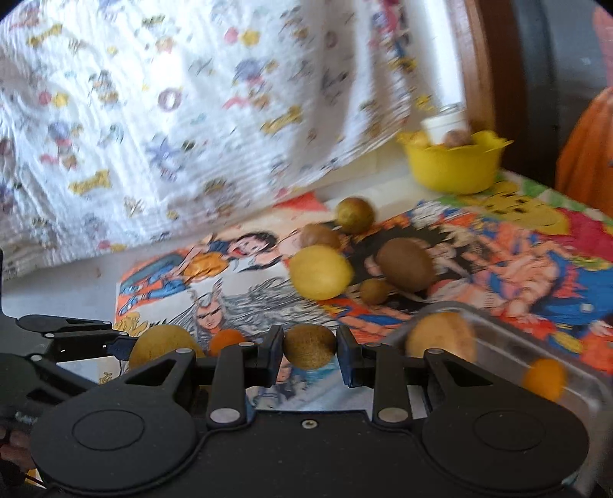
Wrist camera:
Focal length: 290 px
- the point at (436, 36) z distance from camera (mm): 449
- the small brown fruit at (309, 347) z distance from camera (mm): 128
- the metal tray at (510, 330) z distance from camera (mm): 188
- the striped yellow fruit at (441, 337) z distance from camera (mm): 168
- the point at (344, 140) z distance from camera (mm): 467
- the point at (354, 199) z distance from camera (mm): 381
